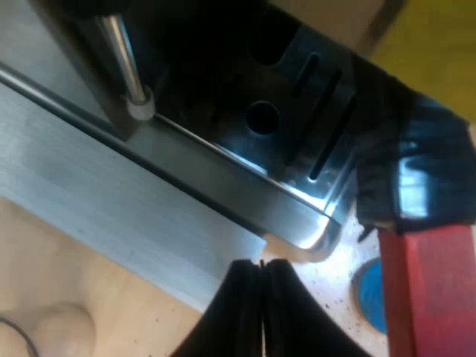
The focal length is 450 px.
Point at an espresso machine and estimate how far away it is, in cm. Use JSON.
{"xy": [149, 201], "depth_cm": 24.2}
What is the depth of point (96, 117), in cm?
24.4
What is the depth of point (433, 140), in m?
0.126
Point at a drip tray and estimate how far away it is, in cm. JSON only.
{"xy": [297, 134], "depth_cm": 25.0}
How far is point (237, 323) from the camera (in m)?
0.084
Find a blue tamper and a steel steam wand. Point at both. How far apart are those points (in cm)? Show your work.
Blue tamper: at (370, 294), depth ≈ 28.2 cm
Steel steam wand: at (123, 59), depth ≈ 16.8 cm
Offset in the image plane ≈ 16.7 cm
Depth offset = 28.2 − 16.8 = 11.4 cm
Total distance = √(offset in the image plane² + depth offset²) = √(16.7² + 11.4²) = 20.2 cm
